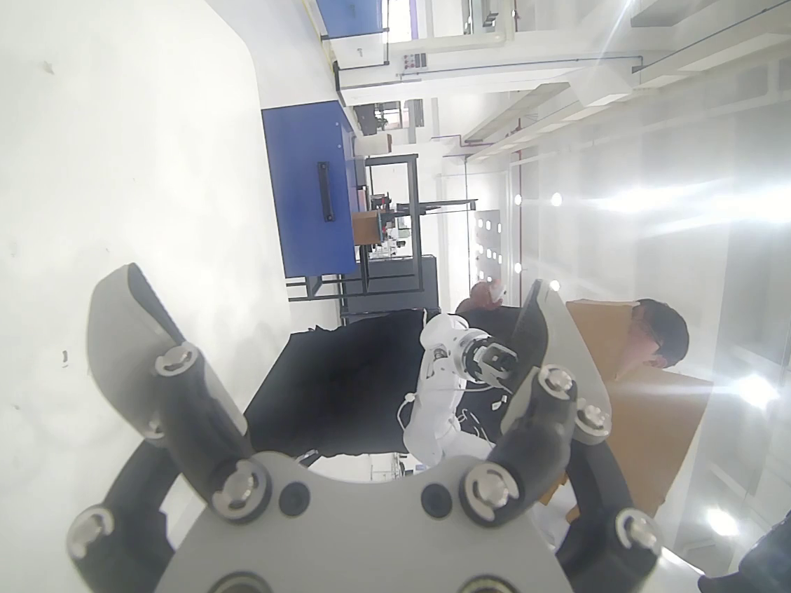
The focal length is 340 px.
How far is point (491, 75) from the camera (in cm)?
561.8
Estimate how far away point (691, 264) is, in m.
4.008
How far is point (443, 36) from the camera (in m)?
5.886
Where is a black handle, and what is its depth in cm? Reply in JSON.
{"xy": [322, 166], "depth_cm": 76.3}
